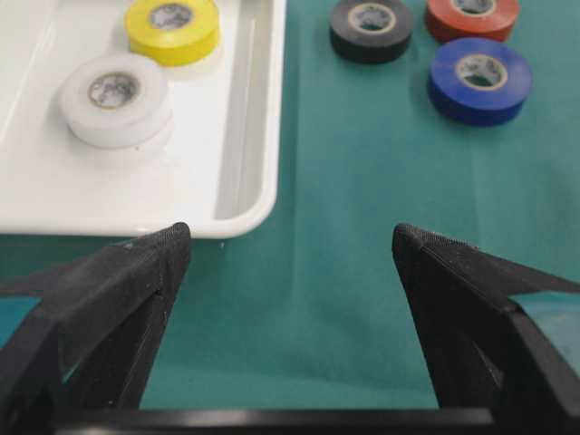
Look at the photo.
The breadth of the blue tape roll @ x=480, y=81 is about 72 mm.
